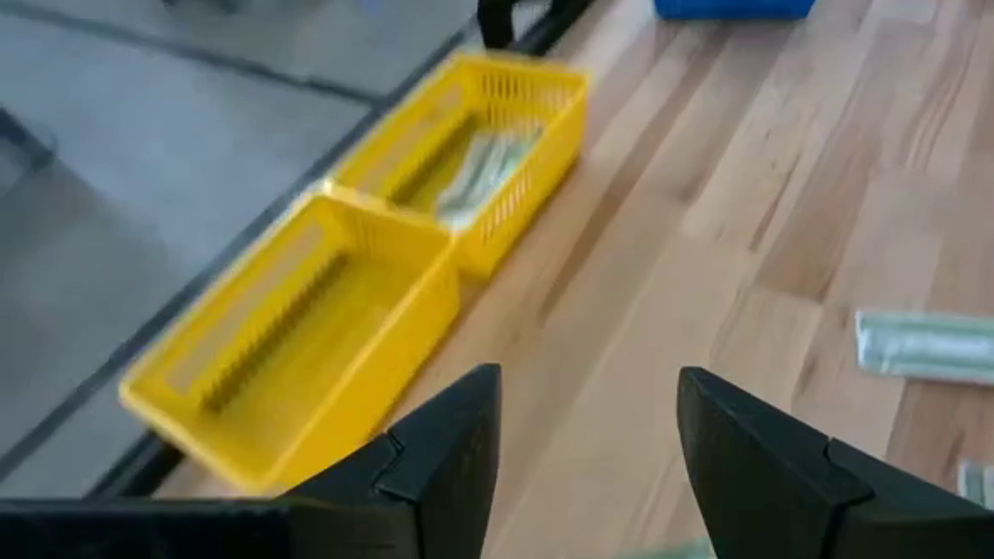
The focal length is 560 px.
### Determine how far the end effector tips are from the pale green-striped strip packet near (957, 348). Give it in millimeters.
240

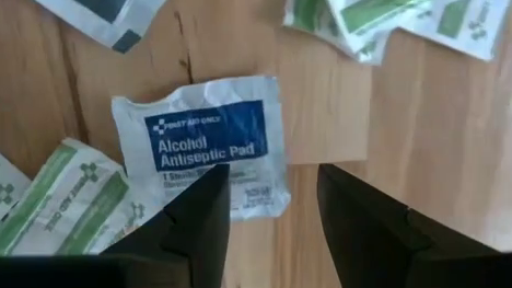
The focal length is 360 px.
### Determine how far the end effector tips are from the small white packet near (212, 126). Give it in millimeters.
26

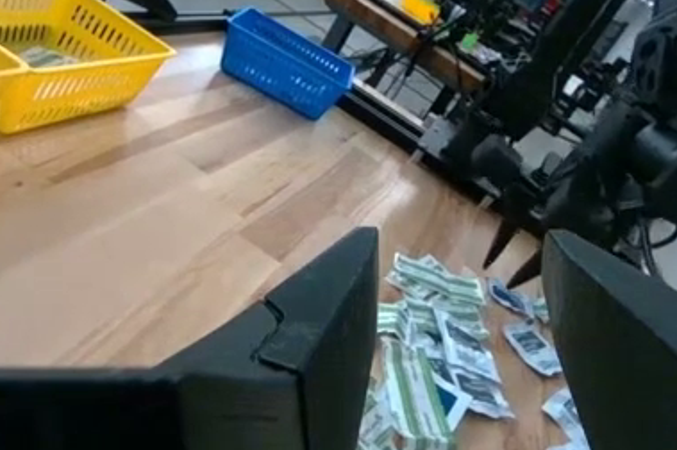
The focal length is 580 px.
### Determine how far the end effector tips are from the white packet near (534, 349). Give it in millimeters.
424

